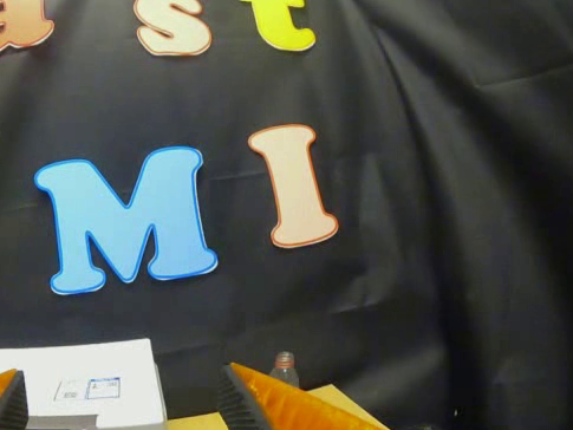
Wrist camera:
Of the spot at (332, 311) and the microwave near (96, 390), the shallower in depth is the microwave near (96, 390).
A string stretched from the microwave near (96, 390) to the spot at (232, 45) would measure 83.4cm.
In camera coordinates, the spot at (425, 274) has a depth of 92.0cm.
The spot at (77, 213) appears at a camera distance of 63.1cm.
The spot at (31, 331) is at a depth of 57.3cm.
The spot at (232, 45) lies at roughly 80.8cm from the camera.
